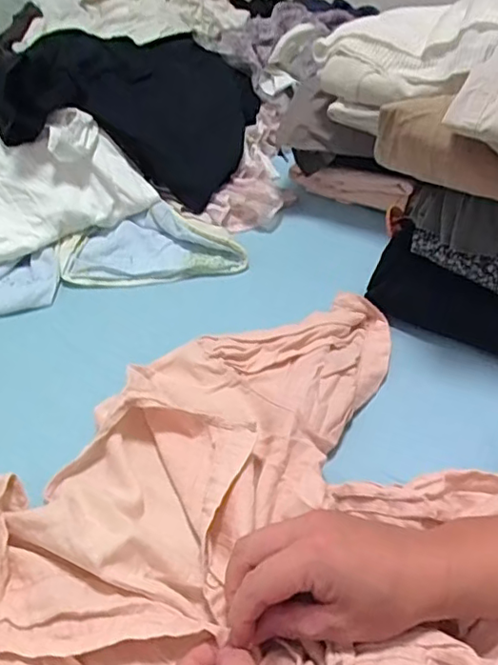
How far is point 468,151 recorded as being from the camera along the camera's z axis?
1.556 feet

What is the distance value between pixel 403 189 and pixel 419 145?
0.719 ft

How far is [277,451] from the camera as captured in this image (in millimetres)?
464

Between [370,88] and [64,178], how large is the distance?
1.242 ft

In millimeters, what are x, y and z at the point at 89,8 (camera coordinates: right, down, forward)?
(-310, -632, 1171)

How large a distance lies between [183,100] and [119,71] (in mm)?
93

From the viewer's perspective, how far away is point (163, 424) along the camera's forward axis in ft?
1.682

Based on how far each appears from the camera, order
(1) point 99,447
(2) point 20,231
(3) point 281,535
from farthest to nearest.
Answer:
(2) point 20,231, (1) point 99,447, (3) point 281,535

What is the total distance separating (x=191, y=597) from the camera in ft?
1.341

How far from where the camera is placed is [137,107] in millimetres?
773

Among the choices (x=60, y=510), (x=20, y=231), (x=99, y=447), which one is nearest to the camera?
(x=60, y=510)

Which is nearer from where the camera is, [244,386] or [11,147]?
[244,386]

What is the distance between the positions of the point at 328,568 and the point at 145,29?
1021 mm

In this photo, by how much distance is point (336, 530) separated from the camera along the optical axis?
1.142 feet

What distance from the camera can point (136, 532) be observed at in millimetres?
413

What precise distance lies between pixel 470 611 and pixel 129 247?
21.37 inches

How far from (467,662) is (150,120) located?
692 millimetres

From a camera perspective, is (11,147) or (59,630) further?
(11,147)

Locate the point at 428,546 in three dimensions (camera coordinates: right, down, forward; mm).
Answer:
(109, 129, 354)

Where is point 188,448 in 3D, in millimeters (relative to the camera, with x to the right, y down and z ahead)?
(-51, 97, 493)

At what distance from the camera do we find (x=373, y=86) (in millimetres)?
633

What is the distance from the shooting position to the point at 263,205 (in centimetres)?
75.8

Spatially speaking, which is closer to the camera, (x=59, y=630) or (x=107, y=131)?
(x=59, y=630)
